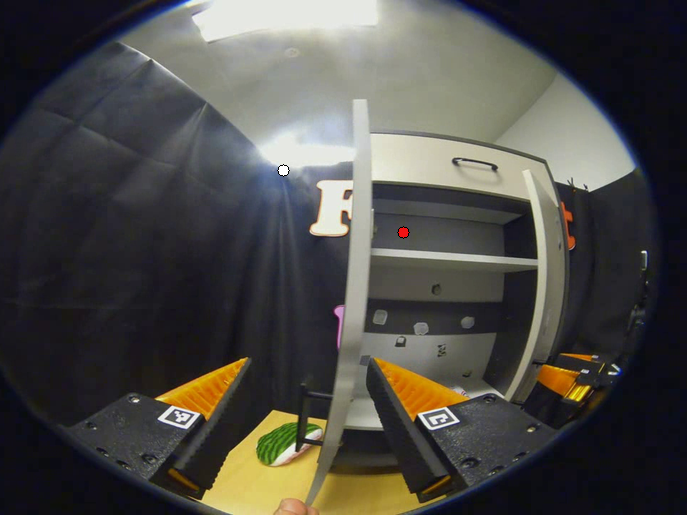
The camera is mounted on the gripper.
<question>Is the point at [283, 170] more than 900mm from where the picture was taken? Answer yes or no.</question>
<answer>Yes.</answer>
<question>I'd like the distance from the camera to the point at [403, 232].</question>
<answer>Its depth is about 685mm.</answer>
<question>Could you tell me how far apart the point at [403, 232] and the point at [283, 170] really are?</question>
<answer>Around 827mm.</answer>
